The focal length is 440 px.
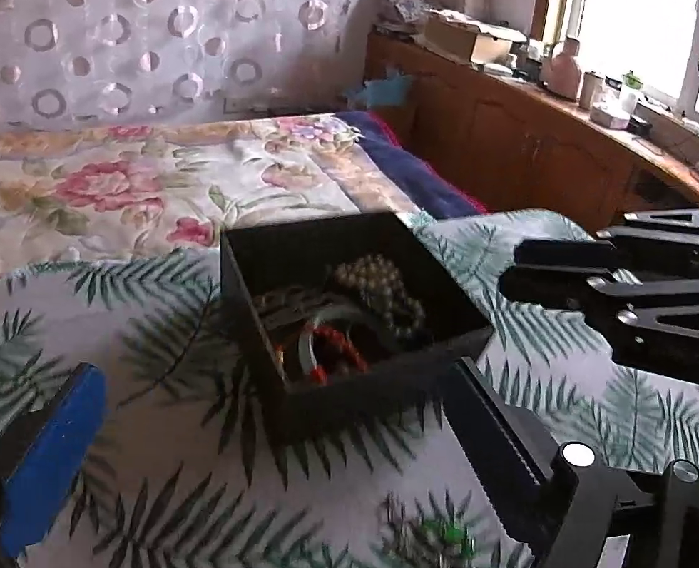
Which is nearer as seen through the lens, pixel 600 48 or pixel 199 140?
pixel 199 140

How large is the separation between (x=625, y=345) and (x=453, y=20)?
5.973ft

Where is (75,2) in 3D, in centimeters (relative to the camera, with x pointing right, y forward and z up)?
(-108.2, 126.0, 115.1)

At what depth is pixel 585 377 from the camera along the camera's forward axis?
298 mm

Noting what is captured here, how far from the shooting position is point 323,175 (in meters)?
1.108

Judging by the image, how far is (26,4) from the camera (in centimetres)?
114.1

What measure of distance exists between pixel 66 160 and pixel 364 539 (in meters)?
1.176

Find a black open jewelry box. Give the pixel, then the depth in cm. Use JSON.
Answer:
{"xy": [351, 387], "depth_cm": 20.4}

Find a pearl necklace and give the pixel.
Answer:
[380,286]

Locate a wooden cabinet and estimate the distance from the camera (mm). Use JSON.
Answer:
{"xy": [525, 130], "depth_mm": 1432}

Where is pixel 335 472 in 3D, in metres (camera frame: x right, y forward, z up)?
(-0.004, 0.218, -0.099)

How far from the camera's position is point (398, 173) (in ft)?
3.896

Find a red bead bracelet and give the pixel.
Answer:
(339, 354)

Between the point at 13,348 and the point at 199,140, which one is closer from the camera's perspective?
the point at 13,348

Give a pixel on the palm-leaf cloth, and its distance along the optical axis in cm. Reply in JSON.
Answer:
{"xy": [162, 501], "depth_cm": 18.2}

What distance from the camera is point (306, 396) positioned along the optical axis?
0.194 m

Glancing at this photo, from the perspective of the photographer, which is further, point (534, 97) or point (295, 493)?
point (534, 97)

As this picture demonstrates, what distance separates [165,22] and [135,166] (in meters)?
1.005

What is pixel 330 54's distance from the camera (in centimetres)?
196.8

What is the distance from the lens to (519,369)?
0.969 ft

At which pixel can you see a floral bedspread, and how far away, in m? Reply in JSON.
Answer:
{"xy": [133, 201], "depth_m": 0.864}

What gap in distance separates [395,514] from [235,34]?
6.644 ft

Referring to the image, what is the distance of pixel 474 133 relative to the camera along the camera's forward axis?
1.641m
